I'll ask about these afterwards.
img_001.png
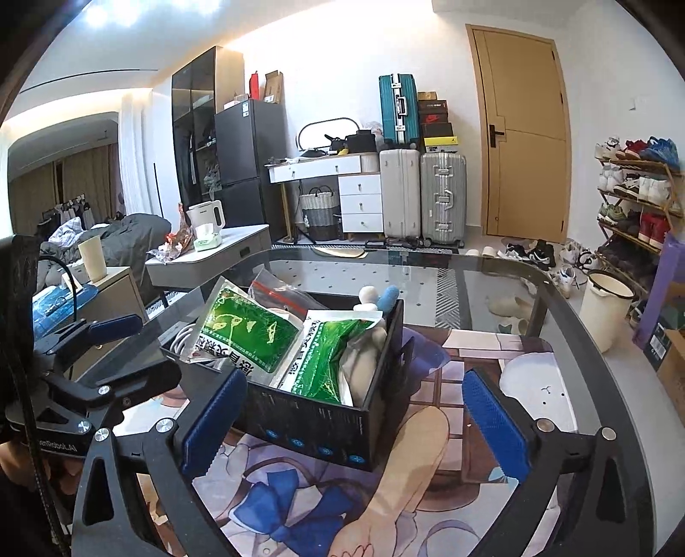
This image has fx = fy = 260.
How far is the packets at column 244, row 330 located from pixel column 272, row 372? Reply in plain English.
The distance from the packets at column 244, row 330 to pixel column 272, row 372 is 1.3 inches.
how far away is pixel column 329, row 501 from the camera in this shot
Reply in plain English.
The distance from the camera to pixel column 329, row 501 is 5.2 inches.
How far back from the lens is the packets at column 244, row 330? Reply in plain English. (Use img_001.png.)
The packets at column 244, row 330 appear at a camera distance of 6.6 inches.
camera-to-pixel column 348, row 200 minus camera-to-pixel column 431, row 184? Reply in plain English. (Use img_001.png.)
From the camera, pixel column 348, row 200 is more distant than pixel column 431, row 184 by 11.1 inches.
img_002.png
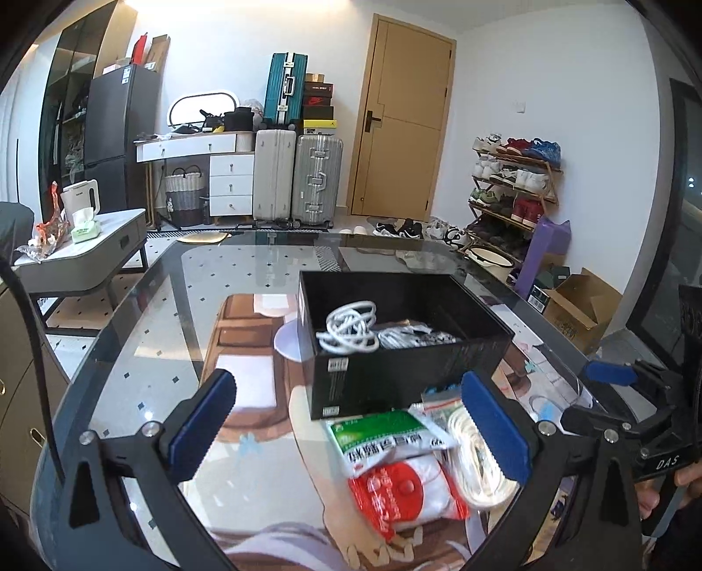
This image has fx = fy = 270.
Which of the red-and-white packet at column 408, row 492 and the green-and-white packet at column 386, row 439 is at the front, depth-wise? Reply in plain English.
Measured from the camera, the closer of the red-and-white packet at column 408, row 492 and the green-and-white packet at column 386, row 439 is the red-and-white packet.
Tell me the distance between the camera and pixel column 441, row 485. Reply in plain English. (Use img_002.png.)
The camera depth at pixel column 441, row 485 is 5.3 inches.
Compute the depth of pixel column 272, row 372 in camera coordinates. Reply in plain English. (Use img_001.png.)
Pixel column 272, row 372 sits 6.5 inches from the camera.
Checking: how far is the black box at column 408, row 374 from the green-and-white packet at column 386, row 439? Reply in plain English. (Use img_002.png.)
The straight-line distance between the black box at column 408, row 374 and the green-and-white packet at column 386, row 439 is 2.1 inches.
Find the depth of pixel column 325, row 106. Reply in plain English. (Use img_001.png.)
The distance between the lens and pixel column 325, row 106 is 79.4 inches.
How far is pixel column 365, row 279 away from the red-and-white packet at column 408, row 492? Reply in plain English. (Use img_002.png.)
The distance from pixel column 365, row 279 to the red-and-white packet at column 408, row 492 is 7.9 inches.
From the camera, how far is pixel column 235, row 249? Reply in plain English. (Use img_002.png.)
Measured from the camera, pixel column 235, row 249 is 19.2 inches away.
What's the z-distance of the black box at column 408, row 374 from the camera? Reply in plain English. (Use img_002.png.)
Measured from the camera, the black box at column 408, row 374 is 7.4 inches away.
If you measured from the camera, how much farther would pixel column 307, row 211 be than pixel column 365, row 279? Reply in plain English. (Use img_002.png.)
Measured from the camera, pixel column 307, row 211 sits behind pixel column 365, row 279 by 67.5 inches.
